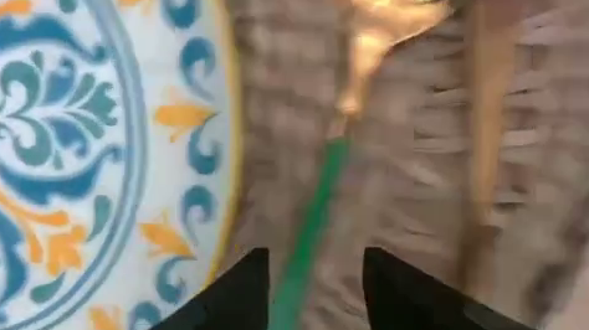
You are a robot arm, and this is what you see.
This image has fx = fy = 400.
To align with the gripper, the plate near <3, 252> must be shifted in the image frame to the right.
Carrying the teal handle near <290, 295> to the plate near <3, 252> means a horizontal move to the left in the frame.
